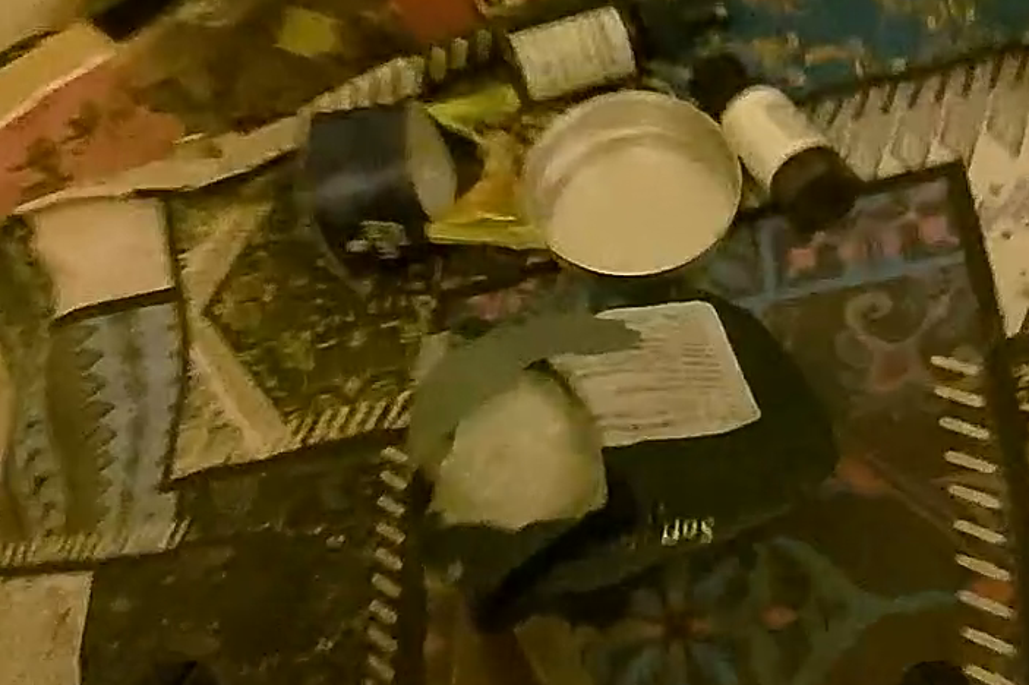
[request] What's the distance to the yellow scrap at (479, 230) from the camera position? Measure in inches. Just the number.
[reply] 12.9
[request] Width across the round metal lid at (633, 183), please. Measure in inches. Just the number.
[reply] 3.0
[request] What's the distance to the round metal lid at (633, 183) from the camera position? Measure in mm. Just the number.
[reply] 296
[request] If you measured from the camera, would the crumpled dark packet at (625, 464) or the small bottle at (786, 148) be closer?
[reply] crumpled dark packet
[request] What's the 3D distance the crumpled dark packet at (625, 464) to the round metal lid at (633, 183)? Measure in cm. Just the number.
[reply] 12.2
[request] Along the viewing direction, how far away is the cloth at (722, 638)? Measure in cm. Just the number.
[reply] 24.8
